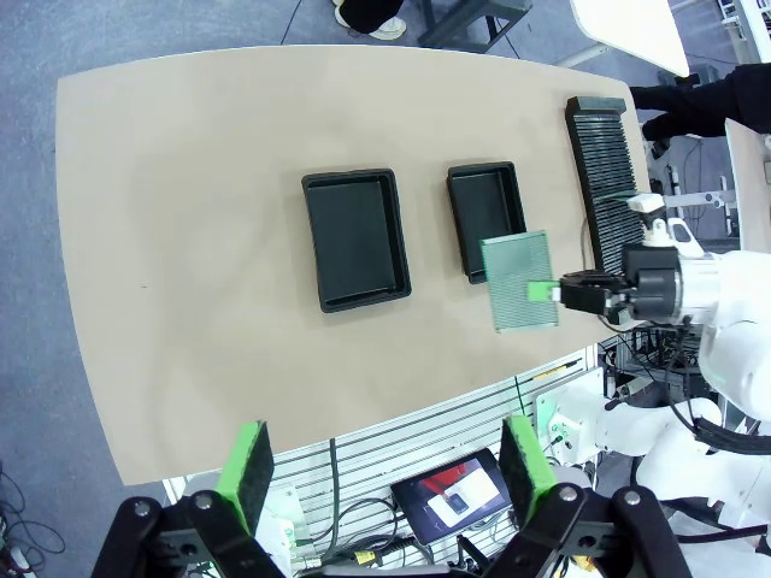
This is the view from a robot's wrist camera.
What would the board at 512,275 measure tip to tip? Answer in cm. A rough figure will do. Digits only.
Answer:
11
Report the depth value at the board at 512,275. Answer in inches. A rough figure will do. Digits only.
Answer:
20
